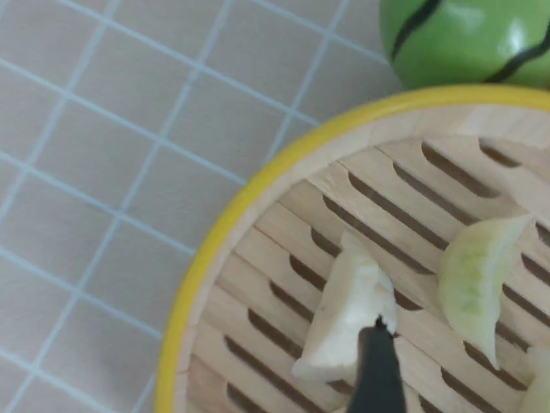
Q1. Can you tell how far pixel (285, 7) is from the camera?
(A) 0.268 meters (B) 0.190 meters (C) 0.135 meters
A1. A

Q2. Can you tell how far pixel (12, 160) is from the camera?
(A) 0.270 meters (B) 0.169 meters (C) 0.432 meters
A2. A

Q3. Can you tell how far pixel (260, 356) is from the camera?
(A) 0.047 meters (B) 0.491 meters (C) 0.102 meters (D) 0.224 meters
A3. D

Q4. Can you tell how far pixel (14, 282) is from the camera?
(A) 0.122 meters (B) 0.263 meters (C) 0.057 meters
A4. B

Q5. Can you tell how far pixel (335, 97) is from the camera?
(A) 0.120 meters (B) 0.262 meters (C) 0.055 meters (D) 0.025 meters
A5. B

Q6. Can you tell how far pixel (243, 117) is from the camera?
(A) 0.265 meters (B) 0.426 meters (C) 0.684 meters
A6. A

